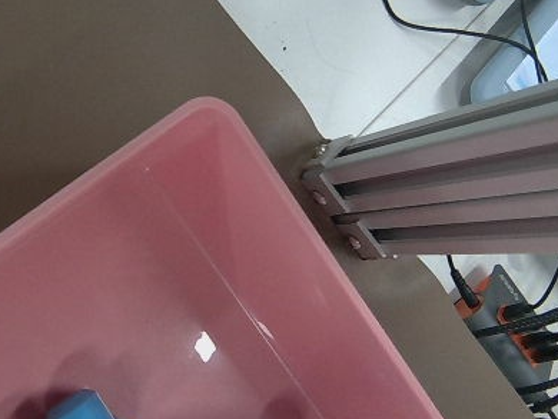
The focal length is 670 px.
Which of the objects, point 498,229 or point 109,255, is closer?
point 498,229

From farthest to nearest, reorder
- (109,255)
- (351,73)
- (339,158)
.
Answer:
(351,73) > (339,158) > (109,255)

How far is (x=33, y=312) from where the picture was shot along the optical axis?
0.306 metres

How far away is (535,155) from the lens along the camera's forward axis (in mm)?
251

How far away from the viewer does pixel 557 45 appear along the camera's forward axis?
0.599 metres

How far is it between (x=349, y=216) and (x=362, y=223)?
1.0 cm

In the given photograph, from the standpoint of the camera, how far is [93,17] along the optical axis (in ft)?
1.083

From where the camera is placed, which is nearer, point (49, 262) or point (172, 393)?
point (49, 262)

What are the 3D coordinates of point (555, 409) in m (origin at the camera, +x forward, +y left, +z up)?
(0.597, -0.238, -0.172)

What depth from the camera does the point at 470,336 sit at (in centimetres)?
42.7

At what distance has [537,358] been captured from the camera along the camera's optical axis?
0.547 meters

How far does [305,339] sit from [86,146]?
0.469 feet

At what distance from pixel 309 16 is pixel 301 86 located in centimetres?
5.8

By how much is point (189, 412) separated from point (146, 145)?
0.531ft

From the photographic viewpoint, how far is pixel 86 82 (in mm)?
326

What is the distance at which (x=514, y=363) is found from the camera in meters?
0.538

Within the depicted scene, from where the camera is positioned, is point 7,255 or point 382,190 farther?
point 382,190

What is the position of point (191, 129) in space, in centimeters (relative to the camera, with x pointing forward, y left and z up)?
(25.9, 3.5, 3.2)

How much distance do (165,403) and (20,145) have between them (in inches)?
5.72

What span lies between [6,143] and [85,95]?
0.149 ft

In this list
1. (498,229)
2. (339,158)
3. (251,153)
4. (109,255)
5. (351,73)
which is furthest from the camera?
(351,73)

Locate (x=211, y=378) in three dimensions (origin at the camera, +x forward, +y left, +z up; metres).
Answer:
(0.343, 0.035, -0.087)

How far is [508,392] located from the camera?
43.8 centimetres
